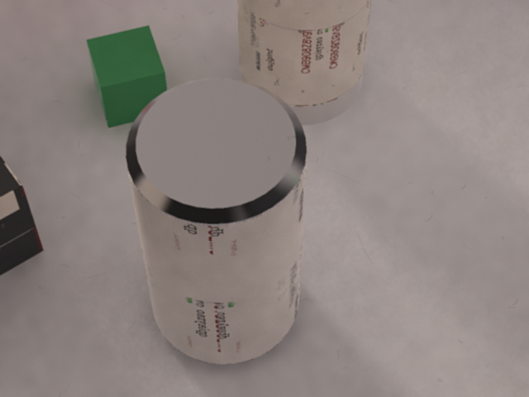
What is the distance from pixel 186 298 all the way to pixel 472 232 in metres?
0.16

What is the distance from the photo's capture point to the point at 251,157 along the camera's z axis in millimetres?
398

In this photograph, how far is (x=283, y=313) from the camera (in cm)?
46.8

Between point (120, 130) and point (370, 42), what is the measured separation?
0.14 meters

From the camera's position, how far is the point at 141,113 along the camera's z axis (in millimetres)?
413

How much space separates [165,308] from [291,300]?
53 millimetres

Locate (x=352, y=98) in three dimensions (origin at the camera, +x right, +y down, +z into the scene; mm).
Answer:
(45, -50, 563)

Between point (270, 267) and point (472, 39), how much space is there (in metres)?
0.23

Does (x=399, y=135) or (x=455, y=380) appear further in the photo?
(x=399, y=135)

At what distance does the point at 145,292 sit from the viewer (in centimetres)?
50.7

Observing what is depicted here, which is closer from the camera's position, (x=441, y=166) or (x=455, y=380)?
(x=455, y=380)

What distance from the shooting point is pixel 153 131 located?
15.94 inches

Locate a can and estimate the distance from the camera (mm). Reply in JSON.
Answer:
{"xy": [220, 216], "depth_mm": 387}

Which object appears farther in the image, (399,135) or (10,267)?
(399,135)

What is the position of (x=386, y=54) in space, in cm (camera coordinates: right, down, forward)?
(6.4, -7.6, 58.5)

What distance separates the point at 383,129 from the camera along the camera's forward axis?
558 mm

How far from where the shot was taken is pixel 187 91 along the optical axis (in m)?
0.41

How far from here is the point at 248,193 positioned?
1.279 ft
